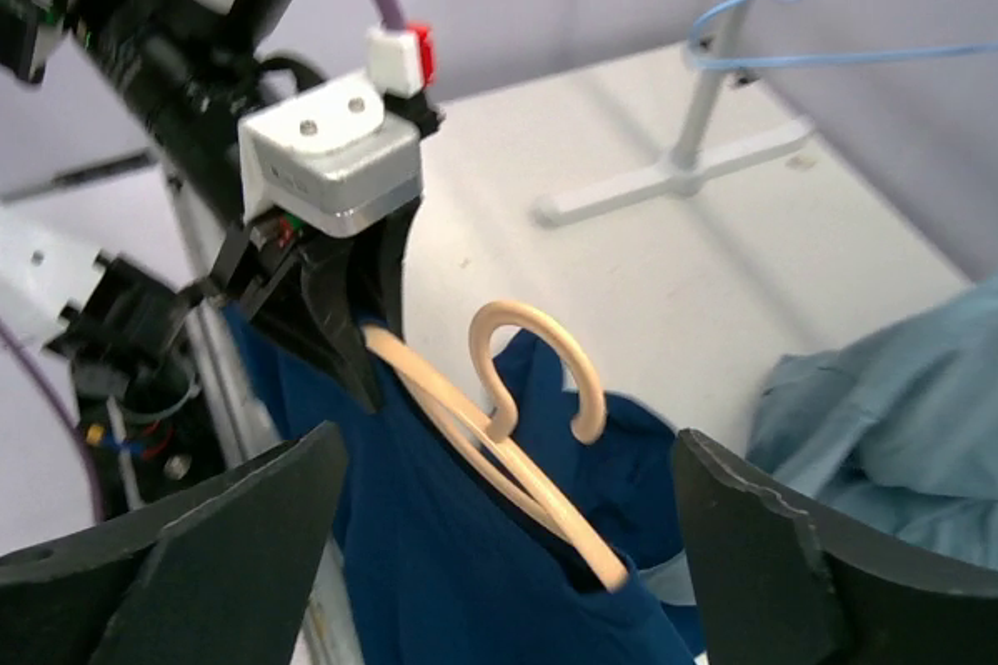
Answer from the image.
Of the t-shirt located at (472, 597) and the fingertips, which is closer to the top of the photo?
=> The fingertips are nearer the top of the photo than the t-shirt located at (472, 597).
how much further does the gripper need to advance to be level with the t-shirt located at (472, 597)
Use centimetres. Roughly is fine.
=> Around 5 centimetres forward.
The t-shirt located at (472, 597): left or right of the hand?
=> Going by the photo, left.
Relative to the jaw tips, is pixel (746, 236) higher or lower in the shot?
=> In the shot, pixel (746, 236) appears higher than the jaw tips.
